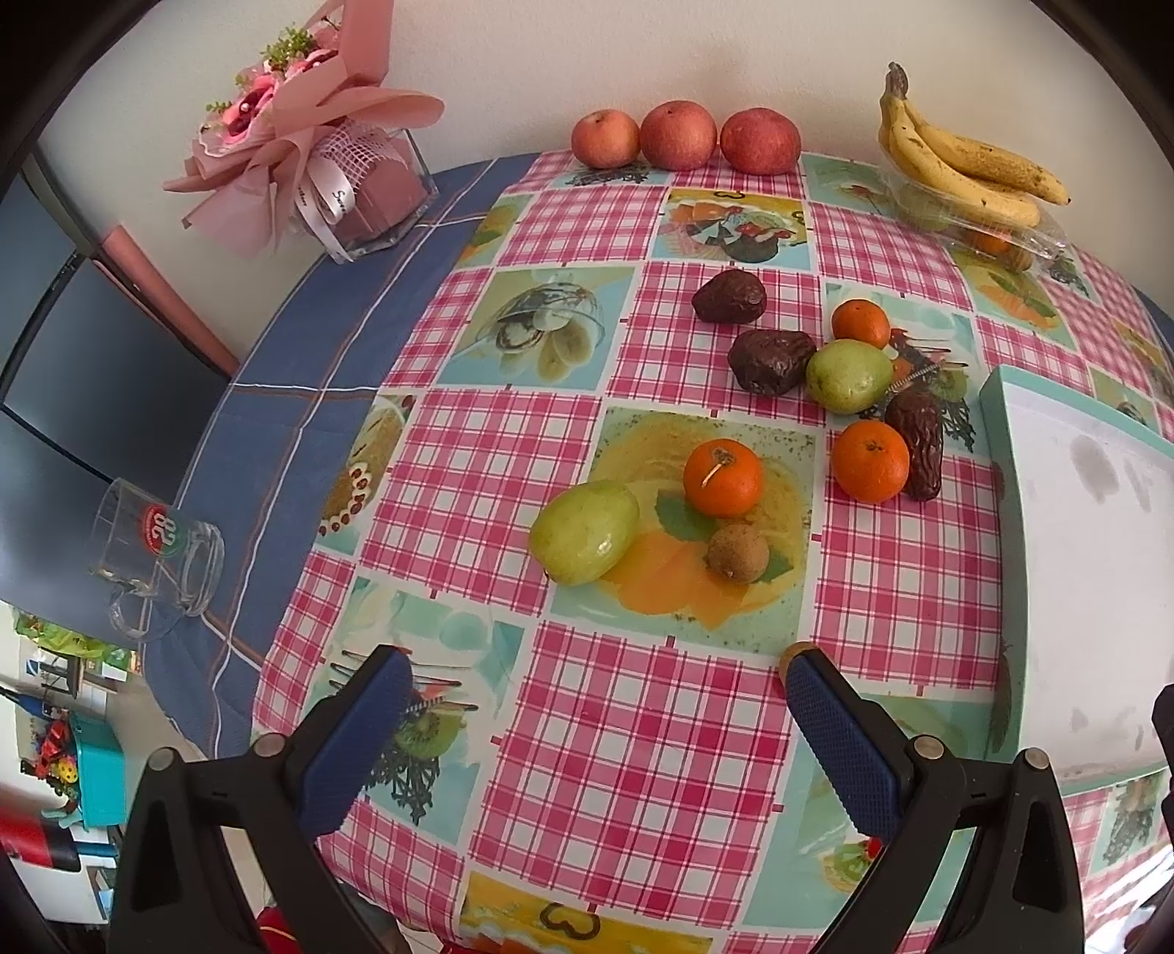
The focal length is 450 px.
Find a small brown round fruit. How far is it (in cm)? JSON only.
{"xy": [738, 552], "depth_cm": 17.0}
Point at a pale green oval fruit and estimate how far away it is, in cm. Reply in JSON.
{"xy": [585, 530], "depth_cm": 17.5}
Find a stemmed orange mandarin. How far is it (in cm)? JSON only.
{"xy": [723, 479], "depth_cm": 17.5}
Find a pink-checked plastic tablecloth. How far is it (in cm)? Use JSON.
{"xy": [588, 734], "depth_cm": 17.3}
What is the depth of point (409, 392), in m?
0.272
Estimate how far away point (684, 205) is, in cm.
28.6
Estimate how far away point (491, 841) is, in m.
0.157
